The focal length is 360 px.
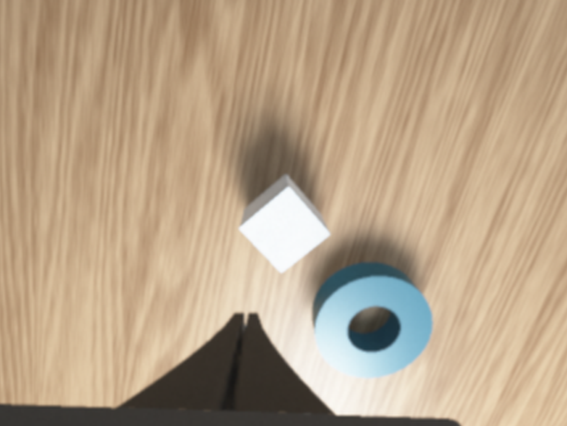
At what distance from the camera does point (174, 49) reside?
0.180 meters

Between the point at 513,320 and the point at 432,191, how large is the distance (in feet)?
0.354

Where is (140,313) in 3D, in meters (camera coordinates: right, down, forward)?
(-0.090, 0.063, 0.224)

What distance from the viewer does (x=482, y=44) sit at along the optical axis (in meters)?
0.185

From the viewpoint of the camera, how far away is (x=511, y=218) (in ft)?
0.703

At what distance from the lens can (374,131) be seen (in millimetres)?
196

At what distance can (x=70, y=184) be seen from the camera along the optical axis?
19.8 centimetres

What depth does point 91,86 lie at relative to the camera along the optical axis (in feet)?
0.602

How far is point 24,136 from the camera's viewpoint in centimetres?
18.9

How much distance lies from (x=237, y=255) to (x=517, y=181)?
0.168 meters

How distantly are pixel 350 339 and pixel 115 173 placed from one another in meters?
0.168

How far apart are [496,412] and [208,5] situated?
1.048 feet

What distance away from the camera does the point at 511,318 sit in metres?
0.235

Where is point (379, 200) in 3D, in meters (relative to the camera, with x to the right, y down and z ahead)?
(0.055, -0.007, 0.208)
